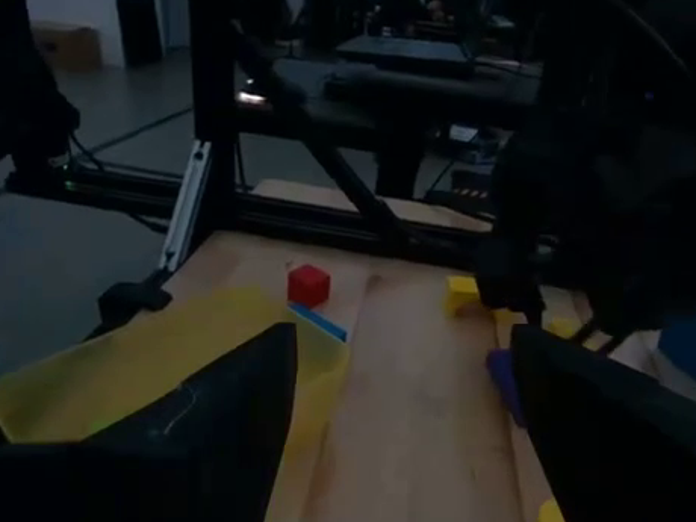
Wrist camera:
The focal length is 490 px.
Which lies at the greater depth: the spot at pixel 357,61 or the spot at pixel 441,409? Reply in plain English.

The farther one is the spot at pixel 357,61.

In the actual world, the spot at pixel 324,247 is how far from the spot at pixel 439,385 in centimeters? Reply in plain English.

My estimate is 24.5 centimetres.

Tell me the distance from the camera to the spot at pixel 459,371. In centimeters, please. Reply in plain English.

42.4 centimetres from the camera.

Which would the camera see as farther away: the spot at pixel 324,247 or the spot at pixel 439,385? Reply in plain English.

Looks like the spot at pixel 324,247.

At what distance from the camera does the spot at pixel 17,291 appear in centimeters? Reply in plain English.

176.0 centimetres or so.

